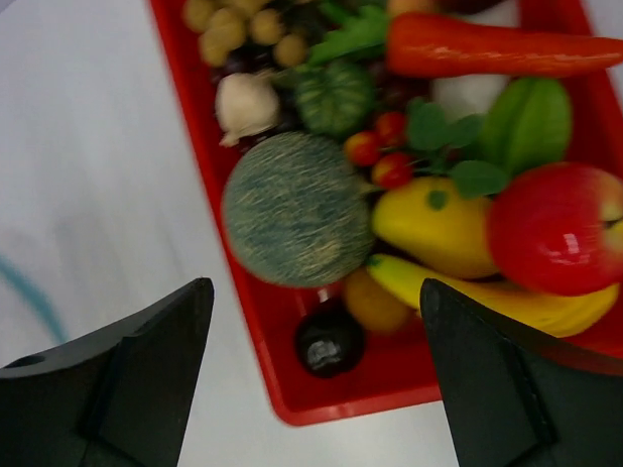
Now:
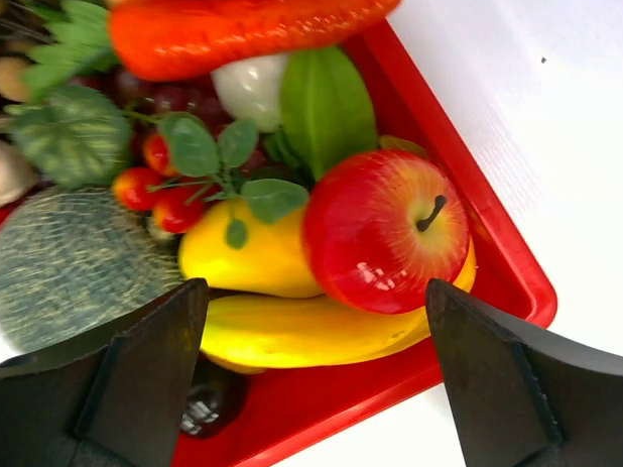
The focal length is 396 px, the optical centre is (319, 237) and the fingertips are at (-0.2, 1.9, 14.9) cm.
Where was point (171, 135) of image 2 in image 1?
[416, 112]
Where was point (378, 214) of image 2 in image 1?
[582, 203]
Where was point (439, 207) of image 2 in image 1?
out of view
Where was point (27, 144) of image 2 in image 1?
[302, 94]
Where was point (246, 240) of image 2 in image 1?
[441, 208]
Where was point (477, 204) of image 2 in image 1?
out of view
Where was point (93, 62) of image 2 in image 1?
[357, 51]
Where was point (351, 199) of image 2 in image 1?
[559, 187]
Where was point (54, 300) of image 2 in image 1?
[291, 206]
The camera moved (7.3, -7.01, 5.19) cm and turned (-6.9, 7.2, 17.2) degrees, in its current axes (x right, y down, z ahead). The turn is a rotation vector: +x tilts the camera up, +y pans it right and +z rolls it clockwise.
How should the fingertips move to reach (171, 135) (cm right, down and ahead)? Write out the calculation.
Same point in image 1: (416, 112)
Lens distortion: small
Corrected for the turn = (416, 112) rotated by (6.9, -7.2, -17.2) degrees = (319, 44)
Disparity in x = 319 - 171 = 148 px
Pixels from centre = 319 - 319 = 0 px
Depth = (focal length * move right - pixels from centre * move ahead) / disparity = (396 * 7.3 - 0 * 5.19) / 148 = (2890.8 - 0) / 148 = 2890.8 / 148 = 19.5 cm
Right of the camera = (x - centre x) * depth / focal length = (171 - 319) * 19.5 / 396 = -7.3 cm
Down from the camera = (y - centre y) * depth / focal length = (135 - 237) * 19.5 / 396 = -5.0 cm
From the fingertips = (right, down, depth) - fingertips = (-7.3, -5.0, 19.5) - (-0.2, 1.9, 14.9) = (-7.1, -6.9, 4.6) cm
Between the fingers? no
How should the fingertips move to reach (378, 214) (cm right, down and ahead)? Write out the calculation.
Same point in image 1: (582, 203)
Lens distortion: small
Corrected for the turn = (582, 203) rotated by (6.9, -7.2, -17.2) degrees = (495, 92)
Disparity in y = 92 - 214 = -122 px
Pixels from centre = 92 - 237 = -145 px
Depth = (focal length * move down - pixels from centre * move ahead) / disparity = (396 * (-7.01) - (-145) * 5.19) / (-122) = (-2775.96 - (-752.55)) / (-122) = -2023.41 / (-122) = 16.6 cm
Right of the camera = (x - centre x) * depth / focal length = (378 - 319) * 16.6 / 396 = 2.5 cm
Down from the camera = (y - centre y) * depth / focal length = (214 - 237) * 16.6 / 396 = -1.0 cm
From the fingertips = (right, down, depth) - fingertips = (2.5, -1.0, 16.6) - (-0.2, 1.9, 14.9) = (2.7, -2.9, 1.7) cm
Between the fingers? no
